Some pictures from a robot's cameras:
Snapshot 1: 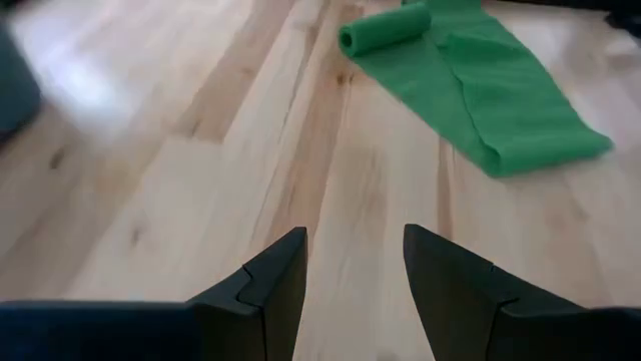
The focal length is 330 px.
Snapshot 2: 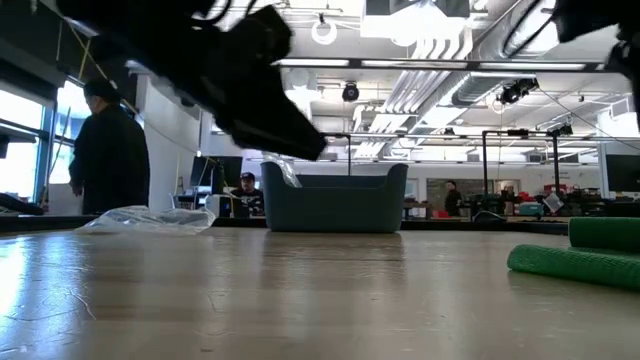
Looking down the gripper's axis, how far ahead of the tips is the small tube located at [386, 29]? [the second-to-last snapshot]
About 10.4 inches along the axis.
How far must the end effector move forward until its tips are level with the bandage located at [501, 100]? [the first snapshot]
About 8.0 inches, forward only.
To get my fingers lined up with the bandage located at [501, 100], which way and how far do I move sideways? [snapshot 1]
6.0 inches to the right, more or less.
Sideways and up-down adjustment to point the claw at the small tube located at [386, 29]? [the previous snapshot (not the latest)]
2.1 inches to the right and 3.5 inches up, roughly.
